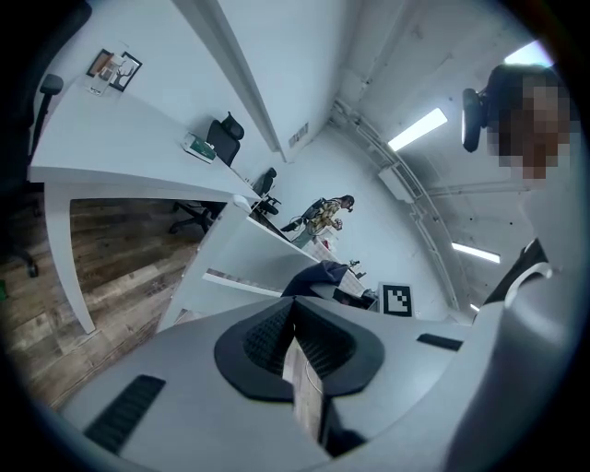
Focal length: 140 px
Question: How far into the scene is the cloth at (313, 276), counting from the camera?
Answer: 0.8 ft

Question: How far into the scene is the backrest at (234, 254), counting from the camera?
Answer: 0.6 ft

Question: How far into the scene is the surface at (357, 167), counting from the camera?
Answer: 9.8 ft

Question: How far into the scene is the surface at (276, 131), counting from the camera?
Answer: 5.7 ft

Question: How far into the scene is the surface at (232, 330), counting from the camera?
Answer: 0.2 ft

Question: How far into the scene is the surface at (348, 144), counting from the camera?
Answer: 9.5 ft

